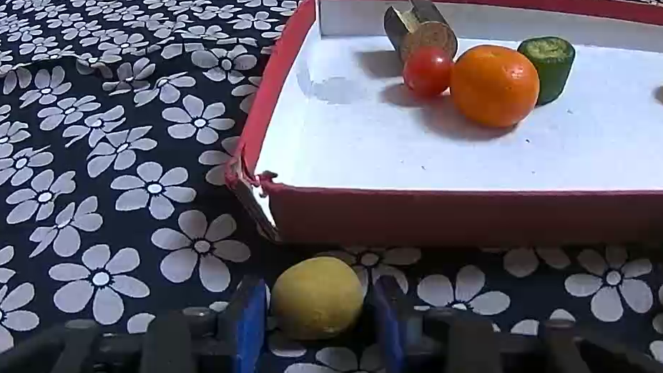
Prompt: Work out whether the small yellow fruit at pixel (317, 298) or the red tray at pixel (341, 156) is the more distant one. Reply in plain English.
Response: Given the small yellow fruit at pixel (317, 298) and the red tray at pixel (341, 156), the farther one from the lens is the red tray.

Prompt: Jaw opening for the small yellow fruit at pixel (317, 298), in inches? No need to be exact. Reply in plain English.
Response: For the small yellow fruit at pixel (317, 298), the width is 1in.

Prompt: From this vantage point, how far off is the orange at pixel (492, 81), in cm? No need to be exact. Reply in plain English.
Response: The range from the camera to the orange at pixel (492, 81) is 24cm.

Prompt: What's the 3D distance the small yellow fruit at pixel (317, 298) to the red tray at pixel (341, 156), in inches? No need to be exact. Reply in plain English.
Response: A string stretched from the small yellow fruit at pixel (317, 298) to the red tray at pixel (341, 156) would measure 4in.

